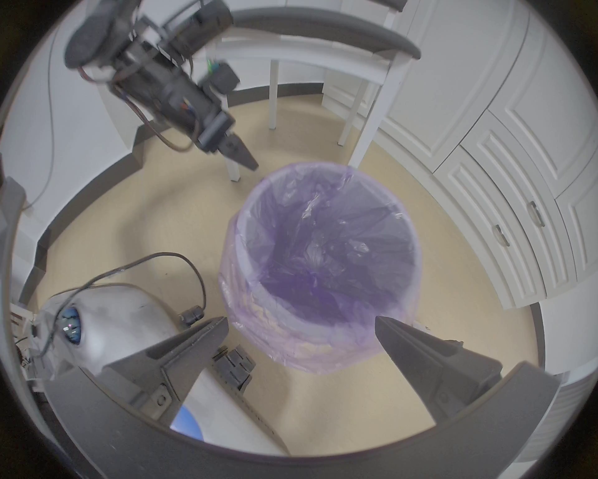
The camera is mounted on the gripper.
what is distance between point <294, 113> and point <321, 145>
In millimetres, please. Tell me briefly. In the real scene, point <294, 113> and point <321, 145> are separated by 340 mm, point to point.
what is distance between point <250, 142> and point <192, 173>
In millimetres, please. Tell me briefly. In the real scene, point <250, 142> and point <192, 173> are separated by 271 mm, point to point.
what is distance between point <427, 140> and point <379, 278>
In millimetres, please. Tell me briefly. In the real scene, point <427, 140> and point <379, 278> are separated by 703 mm, point to point.
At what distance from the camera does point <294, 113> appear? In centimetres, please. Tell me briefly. In this image, the depth of point <294, 113> is roughly 76.1 cm.
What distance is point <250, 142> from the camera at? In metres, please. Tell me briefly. Point <250, 142> appears at a camera distance of 0.600 m.
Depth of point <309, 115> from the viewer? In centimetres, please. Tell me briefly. The depth of point <309, 115> is 76.5 cm.
